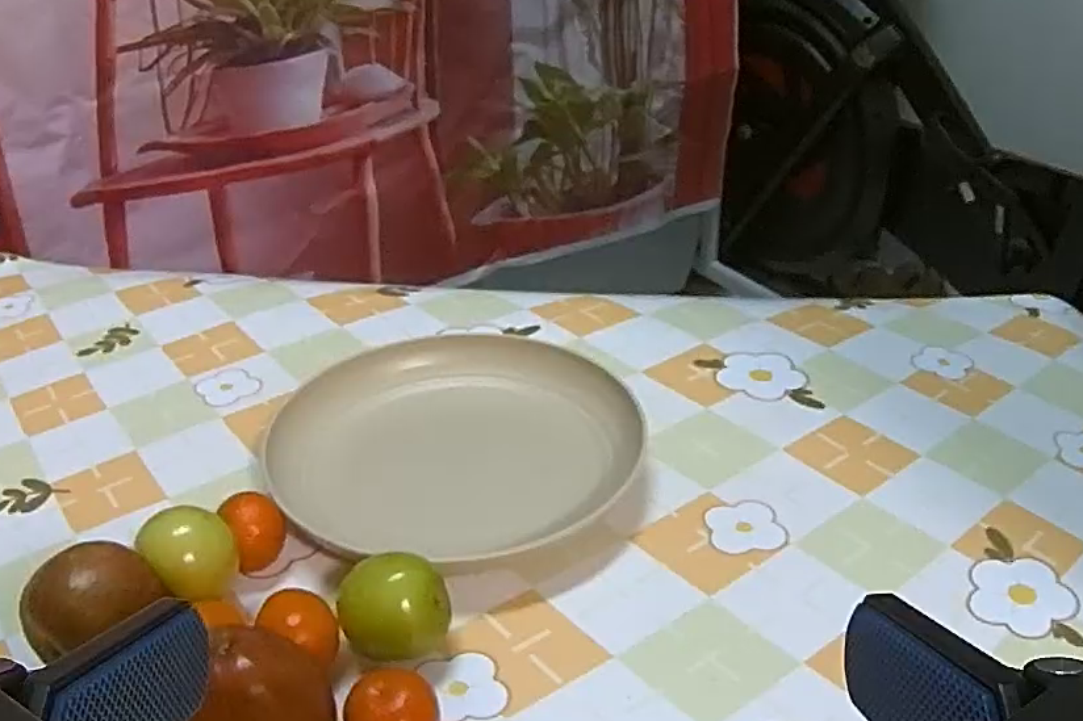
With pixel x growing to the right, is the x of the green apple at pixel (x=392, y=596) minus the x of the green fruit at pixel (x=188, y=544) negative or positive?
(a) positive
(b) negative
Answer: a
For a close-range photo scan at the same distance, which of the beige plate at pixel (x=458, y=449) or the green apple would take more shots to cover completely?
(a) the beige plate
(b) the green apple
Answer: a
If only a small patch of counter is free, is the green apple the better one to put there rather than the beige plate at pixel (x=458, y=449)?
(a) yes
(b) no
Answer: a
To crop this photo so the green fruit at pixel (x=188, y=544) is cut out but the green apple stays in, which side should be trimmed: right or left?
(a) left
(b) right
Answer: a
